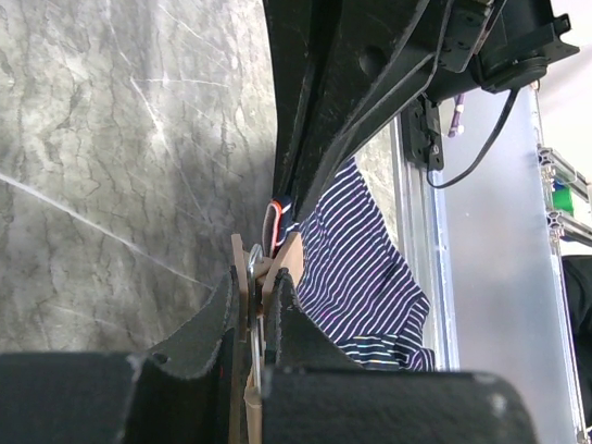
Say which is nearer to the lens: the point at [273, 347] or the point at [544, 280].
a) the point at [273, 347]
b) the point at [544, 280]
a
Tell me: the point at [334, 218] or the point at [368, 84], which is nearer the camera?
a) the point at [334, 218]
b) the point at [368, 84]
b
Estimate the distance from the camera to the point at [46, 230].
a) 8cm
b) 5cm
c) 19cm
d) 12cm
c
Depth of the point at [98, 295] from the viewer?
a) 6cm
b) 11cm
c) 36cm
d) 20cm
d
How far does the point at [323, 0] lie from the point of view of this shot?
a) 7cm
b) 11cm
b
